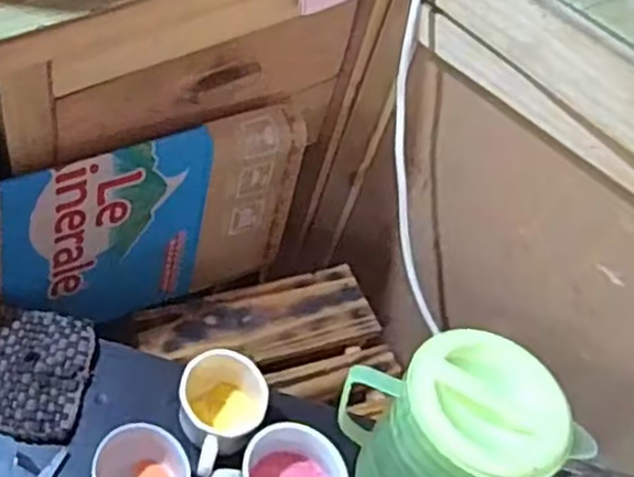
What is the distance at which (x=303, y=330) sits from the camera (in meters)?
0.932

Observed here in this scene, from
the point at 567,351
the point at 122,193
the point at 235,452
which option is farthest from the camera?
the point at 567,351

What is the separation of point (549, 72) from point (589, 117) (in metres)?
0.056

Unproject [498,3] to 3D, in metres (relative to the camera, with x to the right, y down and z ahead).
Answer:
(0.179, -0.244, 0.777)

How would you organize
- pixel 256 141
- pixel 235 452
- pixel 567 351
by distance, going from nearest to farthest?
pixel 235 452 → pixel 256 141 → pixel 567 351

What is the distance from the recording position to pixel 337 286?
985mm

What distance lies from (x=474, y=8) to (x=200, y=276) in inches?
17.90

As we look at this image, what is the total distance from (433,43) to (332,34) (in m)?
0.119

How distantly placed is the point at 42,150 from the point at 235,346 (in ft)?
1.145

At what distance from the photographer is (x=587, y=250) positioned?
2.859ft

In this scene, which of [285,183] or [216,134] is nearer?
[216,134]

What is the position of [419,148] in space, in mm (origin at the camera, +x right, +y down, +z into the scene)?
(123, -120, 977)

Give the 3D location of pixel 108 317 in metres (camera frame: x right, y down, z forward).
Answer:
(-0.254, 0.097, 0.854)

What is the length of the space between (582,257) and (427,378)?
1.220ft

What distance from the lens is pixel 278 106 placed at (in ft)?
2.896

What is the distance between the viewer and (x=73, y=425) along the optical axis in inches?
26.83

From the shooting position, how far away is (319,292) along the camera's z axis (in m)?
0.972

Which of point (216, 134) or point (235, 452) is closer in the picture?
point (235, 452)

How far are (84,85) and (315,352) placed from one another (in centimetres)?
45.0

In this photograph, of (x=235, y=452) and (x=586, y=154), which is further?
(x=586, y=154)

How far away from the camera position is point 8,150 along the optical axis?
653 millimetres

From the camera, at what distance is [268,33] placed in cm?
81.4

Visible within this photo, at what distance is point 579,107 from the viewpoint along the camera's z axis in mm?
774
